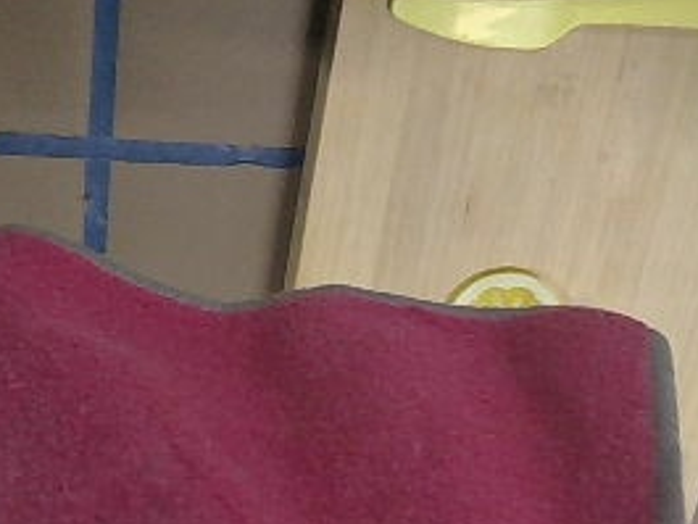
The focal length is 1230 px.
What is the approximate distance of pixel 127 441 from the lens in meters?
0.208

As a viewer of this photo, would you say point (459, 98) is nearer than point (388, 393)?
No

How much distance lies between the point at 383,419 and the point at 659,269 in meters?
0.362

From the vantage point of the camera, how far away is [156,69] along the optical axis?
0.504m

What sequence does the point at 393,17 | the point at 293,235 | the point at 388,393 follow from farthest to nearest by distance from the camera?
the point at 293,235
the point at 393,17
the point at 388,393

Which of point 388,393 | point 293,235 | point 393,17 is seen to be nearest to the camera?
point 388,393

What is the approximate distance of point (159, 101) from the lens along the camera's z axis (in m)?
0.510

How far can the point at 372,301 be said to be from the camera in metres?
0.289

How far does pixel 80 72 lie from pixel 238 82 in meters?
0.063

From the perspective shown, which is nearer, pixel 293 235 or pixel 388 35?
pixel 388 35

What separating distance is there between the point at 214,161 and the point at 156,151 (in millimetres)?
25

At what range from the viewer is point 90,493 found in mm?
199

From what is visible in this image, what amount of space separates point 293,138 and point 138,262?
0.086 metres

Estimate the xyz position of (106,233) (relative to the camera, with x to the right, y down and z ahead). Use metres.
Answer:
(-0.102, -0.012, 0.528)

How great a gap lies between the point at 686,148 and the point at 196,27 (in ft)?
0.753

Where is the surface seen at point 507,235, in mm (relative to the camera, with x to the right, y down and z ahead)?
(72, -12, 558)

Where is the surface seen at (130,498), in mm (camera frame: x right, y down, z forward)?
(-35, 38, 200)

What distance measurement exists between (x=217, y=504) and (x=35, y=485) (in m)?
0.029

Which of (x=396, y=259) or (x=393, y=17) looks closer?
(x=393, y=17)

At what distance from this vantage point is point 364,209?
1.761 feet

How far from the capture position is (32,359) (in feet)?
0.711

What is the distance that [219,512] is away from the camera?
202 millimetres

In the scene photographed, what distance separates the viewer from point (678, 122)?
55.3cm
